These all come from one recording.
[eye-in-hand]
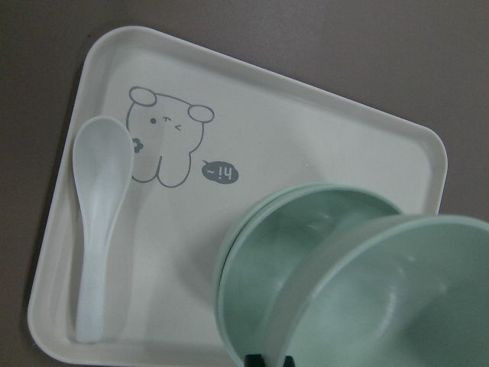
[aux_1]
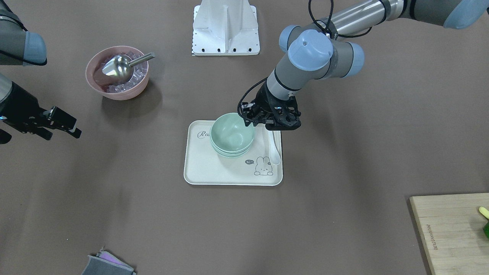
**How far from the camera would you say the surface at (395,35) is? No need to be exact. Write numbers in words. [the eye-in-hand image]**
Thirty-one centimetres.

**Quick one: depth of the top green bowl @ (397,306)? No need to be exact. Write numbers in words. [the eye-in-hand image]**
Twenty centimetres.

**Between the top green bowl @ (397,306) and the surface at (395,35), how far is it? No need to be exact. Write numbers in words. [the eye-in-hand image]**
Twenty-three centimetres.

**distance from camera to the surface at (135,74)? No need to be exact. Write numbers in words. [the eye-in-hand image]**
Twenty-four centimetres.

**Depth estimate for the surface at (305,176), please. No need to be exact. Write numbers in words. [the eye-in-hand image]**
Twenty-nine centimetres.

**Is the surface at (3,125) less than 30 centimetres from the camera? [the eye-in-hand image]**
Yes.

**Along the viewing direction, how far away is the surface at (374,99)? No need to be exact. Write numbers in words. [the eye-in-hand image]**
Thirty-one centimetres.

